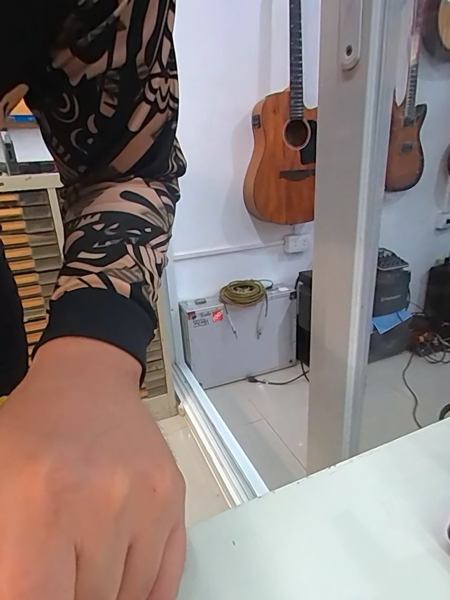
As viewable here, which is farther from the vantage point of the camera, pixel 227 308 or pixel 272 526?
pixel 227 308

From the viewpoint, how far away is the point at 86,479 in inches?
5.16

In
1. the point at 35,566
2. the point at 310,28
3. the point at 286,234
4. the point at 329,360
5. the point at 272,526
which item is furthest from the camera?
the point at 286,234

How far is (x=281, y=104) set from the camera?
1.424 metres

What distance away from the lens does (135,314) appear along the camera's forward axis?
25.2 centimetres

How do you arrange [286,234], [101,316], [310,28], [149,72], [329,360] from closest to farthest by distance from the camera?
1. [101,316]
2. [149,72]
3. [329,360]
4. [310,28]
5. [286,234]

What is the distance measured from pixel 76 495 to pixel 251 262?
5.113 ft

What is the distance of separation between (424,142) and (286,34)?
93.0cm

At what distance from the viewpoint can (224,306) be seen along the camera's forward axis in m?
1.570

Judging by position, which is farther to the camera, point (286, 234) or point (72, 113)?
point (286, 234)

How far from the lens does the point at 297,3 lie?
1354 millimetres

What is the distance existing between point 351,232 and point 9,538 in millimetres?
398

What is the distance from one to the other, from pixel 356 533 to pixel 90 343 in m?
0.180

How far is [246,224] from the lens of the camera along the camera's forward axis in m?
1.642

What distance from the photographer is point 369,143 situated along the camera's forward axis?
1.253 feet

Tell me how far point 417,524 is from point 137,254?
25.0 cm

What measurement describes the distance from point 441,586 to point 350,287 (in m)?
0.305

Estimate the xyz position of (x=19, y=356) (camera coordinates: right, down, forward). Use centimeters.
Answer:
(-29.0, 8.0, 52.4)

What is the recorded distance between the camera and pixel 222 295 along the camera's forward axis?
1592 mm

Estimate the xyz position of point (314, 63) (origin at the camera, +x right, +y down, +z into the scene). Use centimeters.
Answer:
(32.1, -84.5, 132.5)

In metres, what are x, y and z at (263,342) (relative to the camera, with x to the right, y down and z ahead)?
(0.178, 0.196, 1.713)

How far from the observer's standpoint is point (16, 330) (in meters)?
0.525

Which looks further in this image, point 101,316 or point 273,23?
point 273,23
